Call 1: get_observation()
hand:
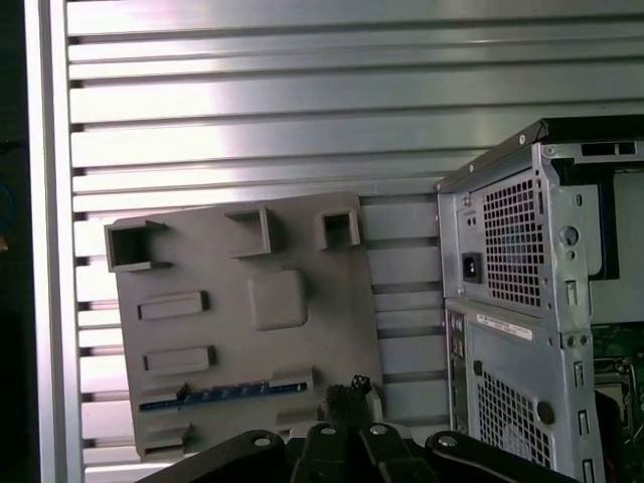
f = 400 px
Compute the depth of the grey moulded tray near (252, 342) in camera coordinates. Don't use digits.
Three hundred forty-one millimetres

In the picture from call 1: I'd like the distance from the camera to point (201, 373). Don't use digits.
Three hundred thirty-nine millimetres

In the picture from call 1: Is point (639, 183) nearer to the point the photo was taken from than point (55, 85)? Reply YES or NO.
YES

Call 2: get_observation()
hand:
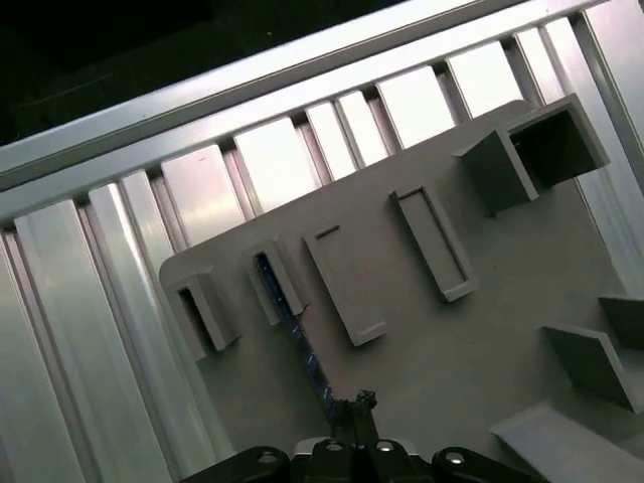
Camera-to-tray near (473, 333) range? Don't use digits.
One hundred ninety-four millimetres

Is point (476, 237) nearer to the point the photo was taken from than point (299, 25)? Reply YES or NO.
YES

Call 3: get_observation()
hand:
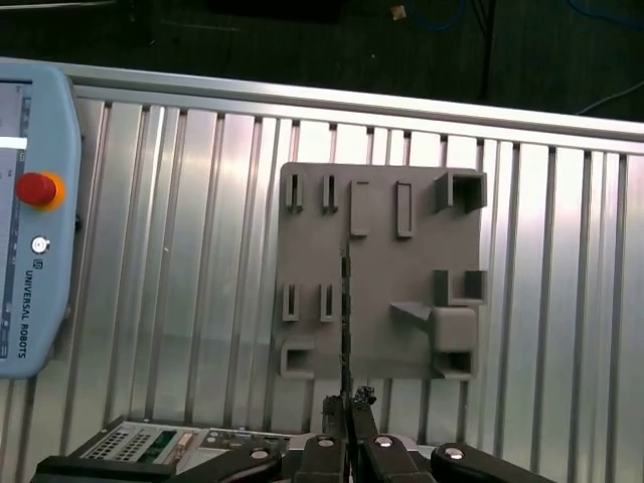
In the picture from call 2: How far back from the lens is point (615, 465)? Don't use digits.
One hundred forty-one millimetres

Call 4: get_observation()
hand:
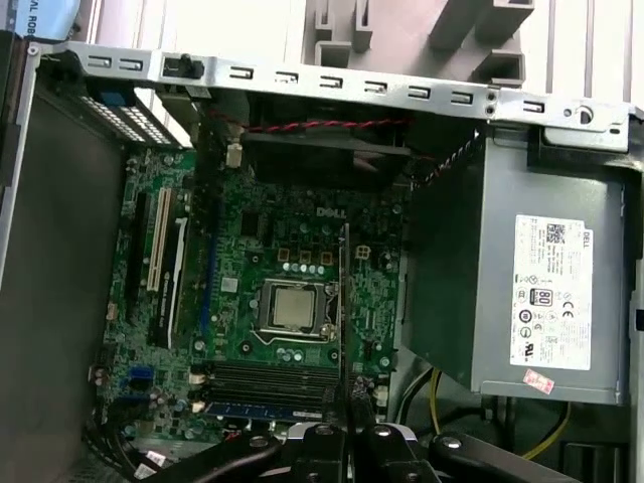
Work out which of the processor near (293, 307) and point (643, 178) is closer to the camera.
Point (643, 178)

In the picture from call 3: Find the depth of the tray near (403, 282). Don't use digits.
Four hundred four millimetres

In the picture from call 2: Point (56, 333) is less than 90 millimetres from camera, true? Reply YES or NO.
NO

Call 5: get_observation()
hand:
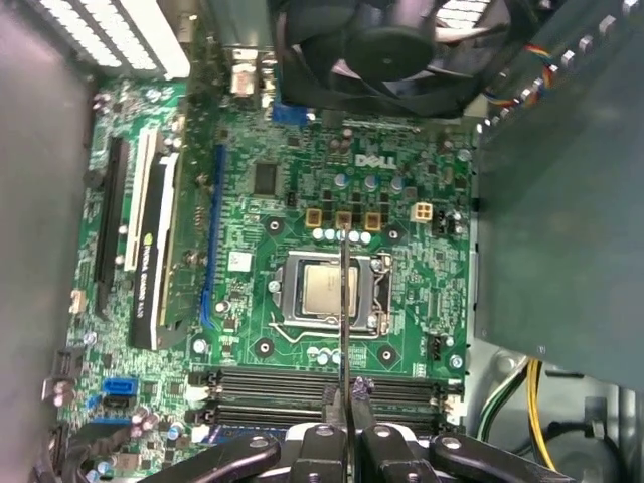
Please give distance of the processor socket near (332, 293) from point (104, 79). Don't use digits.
One hundred ninety-nine millimetres

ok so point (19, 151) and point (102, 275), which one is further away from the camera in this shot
Point (102, 275)

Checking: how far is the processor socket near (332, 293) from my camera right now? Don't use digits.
Two hundred forty-two millimetres

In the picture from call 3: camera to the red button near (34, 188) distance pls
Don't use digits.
Three hundred forty-four millimetres

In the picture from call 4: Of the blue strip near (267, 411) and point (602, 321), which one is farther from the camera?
The blue strip near (267, 411)

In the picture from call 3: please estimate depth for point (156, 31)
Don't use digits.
One thousand two hundred forty-two millimetres

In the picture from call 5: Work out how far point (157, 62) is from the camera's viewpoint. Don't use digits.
Two hundred thirty-five millimetres

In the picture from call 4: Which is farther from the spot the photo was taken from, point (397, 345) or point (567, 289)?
Point (397, 345)

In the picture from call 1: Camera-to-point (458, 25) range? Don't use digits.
Three hundred sixty millimetres

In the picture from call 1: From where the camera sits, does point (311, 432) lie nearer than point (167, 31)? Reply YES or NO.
YES

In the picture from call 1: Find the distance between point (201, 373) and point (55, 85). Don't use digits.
Two hundred eighty-six millimetres

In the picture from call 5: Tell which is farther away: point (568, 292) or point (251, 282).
Point (251, 282)

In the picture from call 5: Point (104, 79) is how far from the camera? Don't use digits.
Two hundred fifty-three millimetres

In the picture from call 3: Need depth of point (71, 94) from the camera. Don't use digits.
Three hundred eighty-one millimetres

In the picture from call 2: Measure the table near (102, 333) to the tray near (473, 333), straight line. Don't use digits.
One hundred eighty-four millimetres

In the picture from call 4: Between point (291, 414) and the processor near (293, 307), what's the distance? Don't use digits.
Eighty-five millimetres

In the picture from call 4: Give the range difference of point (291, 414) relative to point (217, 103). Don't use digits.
One hundred five millimetres

